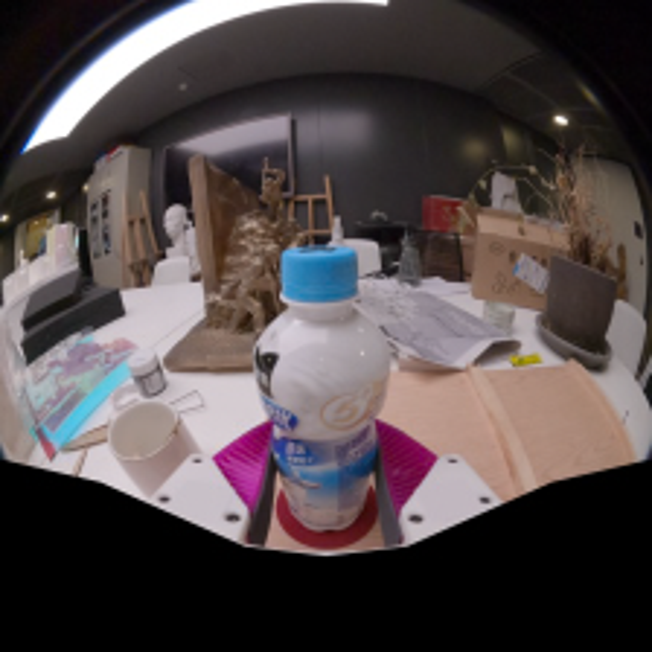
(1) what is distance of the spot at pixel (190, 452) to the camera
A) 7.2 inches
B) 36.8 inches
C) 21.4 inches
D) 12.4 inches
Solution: A) 7.2 inches
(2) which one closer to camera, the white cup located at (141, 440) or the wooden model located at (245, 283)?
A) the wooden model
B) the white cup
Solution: B) the white cup
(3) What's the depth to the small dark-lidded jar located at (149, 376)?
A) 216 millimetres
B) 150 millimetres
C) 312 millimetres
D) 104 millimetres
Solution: C) 312 millimetres
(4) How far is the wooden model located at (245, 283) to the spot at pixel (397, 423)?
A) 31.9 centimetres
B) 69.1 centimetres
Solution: A) 31.9 centimetres
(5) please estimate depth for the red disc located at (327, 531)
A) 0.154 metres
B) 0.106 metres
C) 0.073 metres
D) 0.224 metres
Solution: A) 0.154 metres
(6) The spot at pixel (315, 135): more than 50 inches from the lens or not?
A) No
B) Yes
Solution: B) Yes
